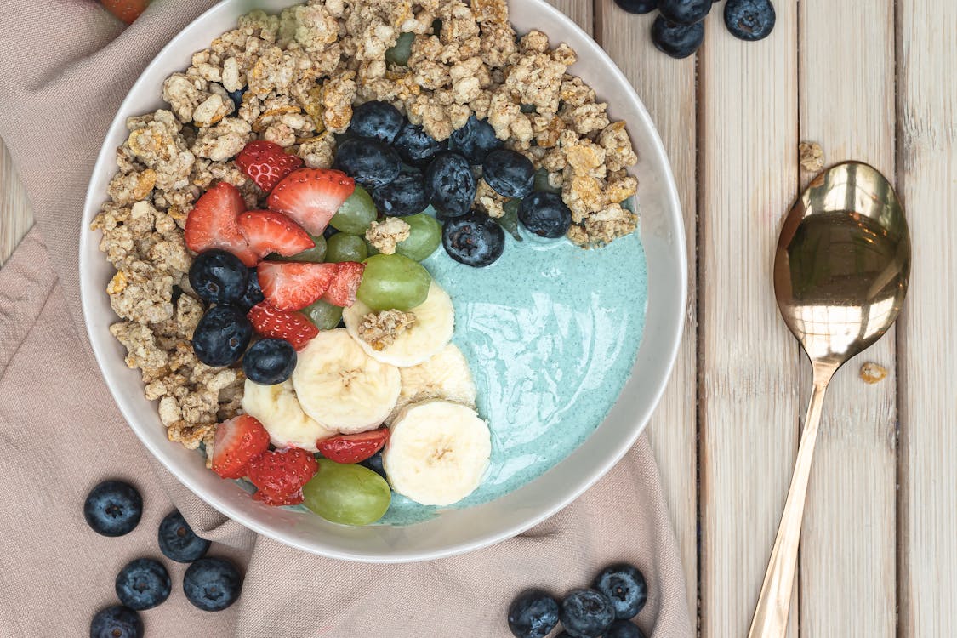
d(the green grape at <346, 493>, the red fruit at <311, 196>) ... 8.3 centimetres
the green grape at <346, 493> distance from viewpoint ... 36.4 centimetres
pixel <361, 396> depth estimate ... 37.2 centimetres
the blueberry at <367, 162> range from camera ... 35.3 centimetres
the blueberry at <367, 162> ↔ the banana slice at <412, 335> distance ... 5.1 centimetres
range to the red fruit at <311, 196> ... 35.6 centimetres
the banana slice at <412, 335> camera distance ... 37.0 centimetres
